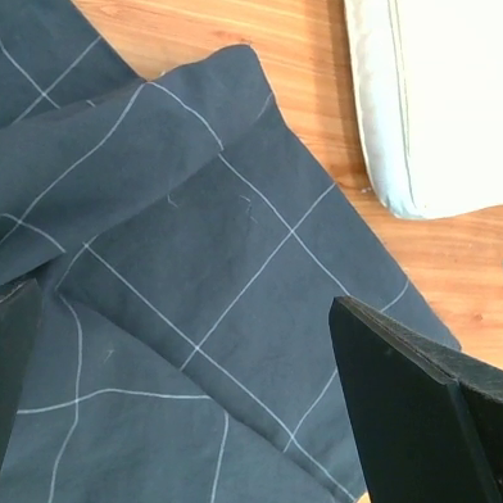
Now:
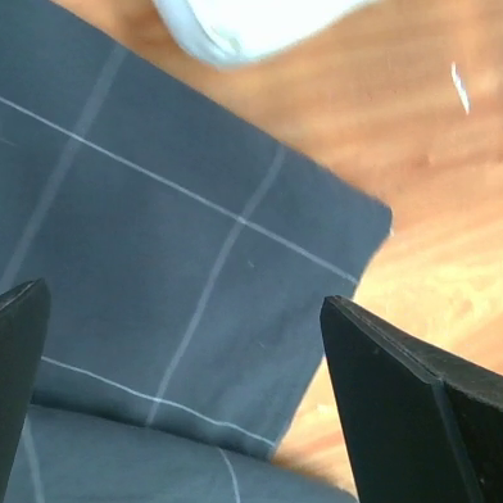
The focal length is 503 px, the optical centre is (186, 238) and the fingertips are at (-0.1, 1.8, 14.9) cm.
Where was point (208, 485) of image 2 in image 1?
out of view
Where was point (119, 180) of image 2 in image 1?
[308, 268]
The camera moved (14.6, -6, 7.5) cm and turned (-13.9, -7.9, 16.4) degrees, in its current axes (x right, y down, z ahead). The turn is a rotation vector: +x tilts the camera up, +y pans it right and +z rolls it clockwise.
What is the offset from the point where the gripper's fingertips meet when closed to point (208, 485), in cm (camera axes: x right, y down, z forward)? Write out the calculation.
Same point in image 1: out of view, so can't triangulate
Estimated depth ~ 23.5 cm
Right of the camera ~ 1.0 cm
Down from the camera ~ 11.7 cm
From the fingertips = (right, down, depth) - fingertips = (1.0, 11.7, 23.5) - (-0.1, 1.8, 14.9) = (1.1, 9.9, 8.6) cm
Between the fingers? no
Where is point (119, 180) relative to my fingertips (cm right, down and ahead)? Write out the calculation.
Same point in image 1: (308, 268)
Lens distortion: small
Corrected for the turn = (308, 268) rotated by (13.9, 7.9, -16.4) degrees = (374, 96)
Parallax in x = 374 - 119 = 255 px
Pixels from centre = 374 - 186 = 188 px
Depth = (focal length * move right - pixels from centre * move ahead) / parallax = (503 * 14.6 - 188 * 7.5) / 255 = (7343.8 - 1410) / 255 = 5933.8 / 255 = 23.3 cm
Right of the camera = (x - centre x) * depth / focal length = (119 - 186) * 23.3 / 503 = -3.1 cm
Down from the camera = (y - centre y) * depth / focal length = (180 - 238) * 23.3 / 503 = -2.7 cm
From the fingertips = (right, down, depth) - fingertips = (-3.1, -2.7, 23.3) - (-0.1, 1.8, 14.9) = (-3.0, -4.5, 8.4) cm
Between the fingers? no
